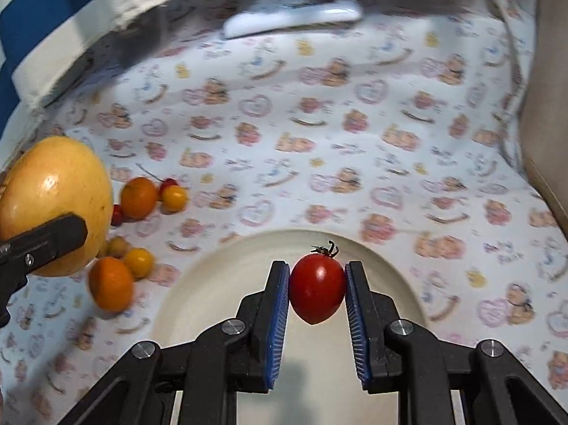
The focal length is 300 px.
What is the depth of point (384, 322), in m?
0.081
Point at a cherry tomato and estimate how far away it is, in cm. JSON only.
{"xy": [317, 287], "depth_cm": 11.0}
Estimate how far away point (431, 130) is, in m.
0.344
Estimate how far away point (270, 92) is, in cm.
31.3
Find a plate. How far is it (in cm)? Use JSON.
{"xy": [229, 269], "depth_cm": 23.3}
